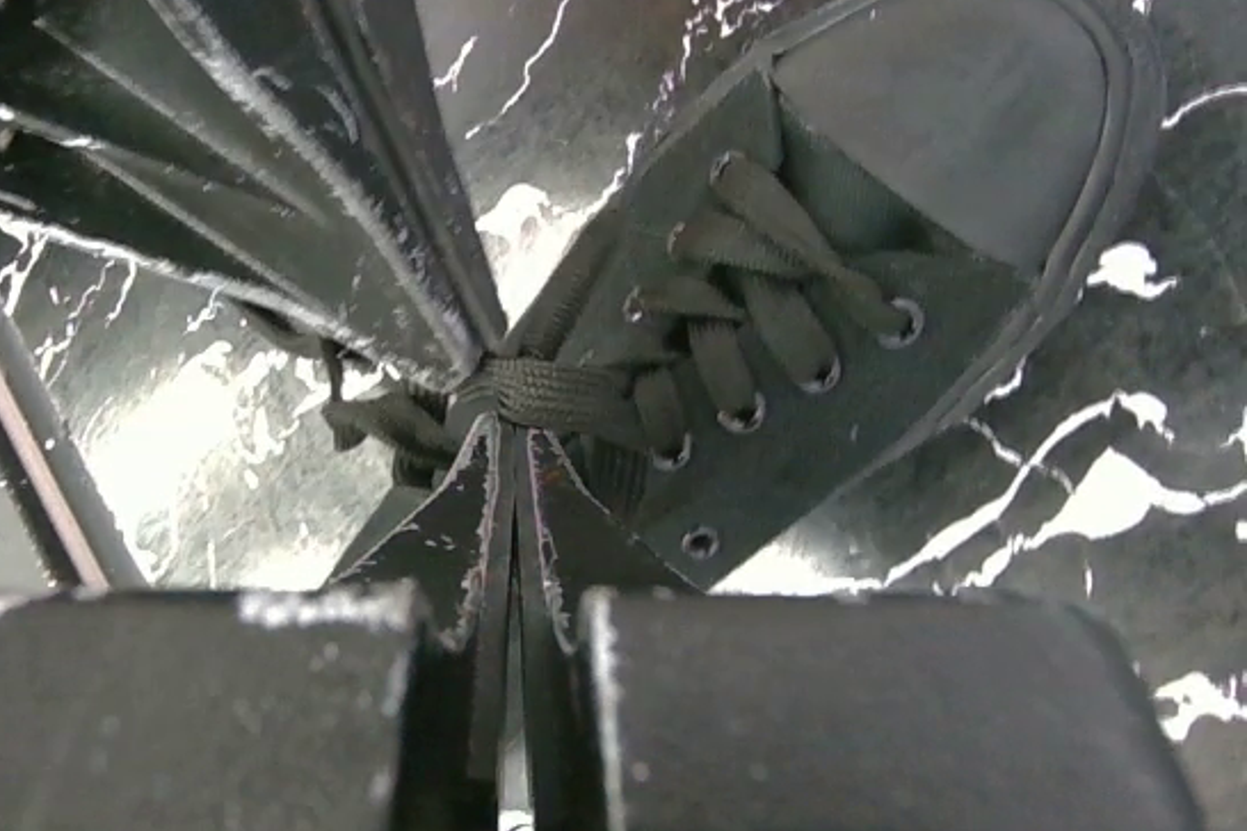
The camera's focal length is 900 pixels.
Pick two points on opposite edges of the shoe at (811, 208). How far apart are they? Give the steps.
True size ≈ 8.6 cm
Endpoints: (696, 103), (999, 380)
Apparent size = √((999 - 696)² + (380 - 103)²) = 411 px
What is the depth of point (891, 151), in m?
0.17
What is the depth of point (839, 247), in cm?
17.0
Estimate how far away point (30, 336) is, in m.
0.36
